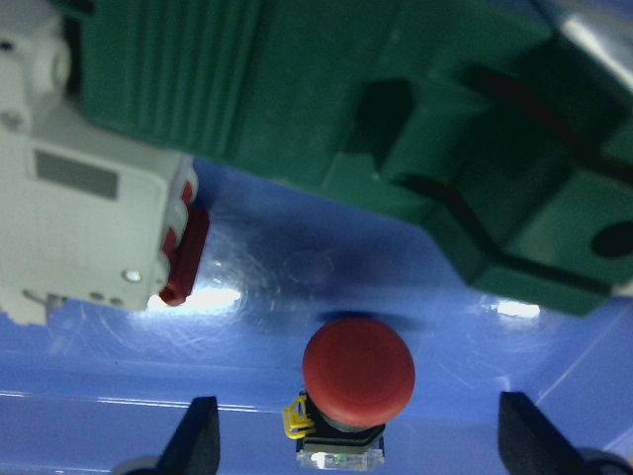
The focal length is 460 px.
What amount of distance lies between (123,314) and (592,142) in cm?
16.2

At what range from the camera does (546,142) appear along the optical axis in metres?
0.069

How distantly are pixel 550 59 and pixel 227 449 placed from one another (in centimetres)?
21.6

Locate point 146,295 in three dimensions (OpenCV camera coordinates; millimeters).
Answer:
(-40, 13, 107)

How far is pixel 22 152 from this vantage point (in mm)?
80

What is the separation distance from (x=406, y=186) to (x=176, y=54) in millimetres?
46

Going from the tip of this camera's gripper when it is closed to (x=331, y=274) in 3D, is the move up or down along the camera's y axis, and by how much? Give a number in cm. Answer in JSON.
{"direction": "up", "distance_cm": 4.6}

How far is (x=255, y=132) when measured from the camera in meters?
0.082

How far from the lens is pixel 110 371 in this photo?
20.5cm

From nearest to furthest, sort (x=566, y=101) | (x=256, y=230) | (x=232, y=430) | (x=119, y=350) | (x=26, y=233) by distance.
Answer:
(x=566, y=101)
(x=26, y=233)
(x=256, y=230)
(x=119, y=350)
(x=232, y=430)

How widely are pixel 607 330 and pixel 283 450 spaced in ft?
0.502

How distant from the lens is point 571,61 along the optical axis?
0.066 m

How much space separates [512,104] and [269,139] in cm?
4.1

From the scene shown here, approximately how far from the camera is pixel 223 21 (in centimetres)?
7.0

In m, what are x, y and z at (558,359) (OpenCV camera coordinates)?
(0.099, 0.050, 0.190)

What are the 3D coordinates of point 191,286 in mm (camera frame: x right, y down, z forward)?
(-32, 12, 116)

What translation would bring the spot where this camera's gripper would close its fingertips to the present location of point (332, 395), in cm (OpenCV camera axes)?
(-0.8, -0.7, -1.2)

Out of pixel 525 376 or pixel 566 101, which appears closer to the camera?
pixel 566 101

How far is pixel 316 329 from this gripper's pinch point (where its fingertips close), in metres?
0.032

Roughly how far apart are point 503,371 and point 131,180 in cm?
17.5

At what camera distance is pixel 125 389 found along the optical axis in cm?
21.7

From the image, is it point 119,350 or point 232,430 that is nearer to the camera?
point 119,350

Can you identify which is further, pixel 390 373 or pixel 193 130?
pixel 390 373

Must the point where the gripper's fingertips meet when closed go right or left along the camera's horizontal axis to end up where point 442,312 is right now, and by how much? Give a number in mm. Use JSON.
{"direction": "right", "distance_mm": 33}

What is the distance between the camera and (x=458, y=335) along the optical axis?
0.179m

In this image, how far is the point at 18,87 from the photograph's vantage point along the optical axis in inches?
2.83

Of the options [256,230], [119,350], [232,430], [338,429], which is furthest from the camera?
[232,430]
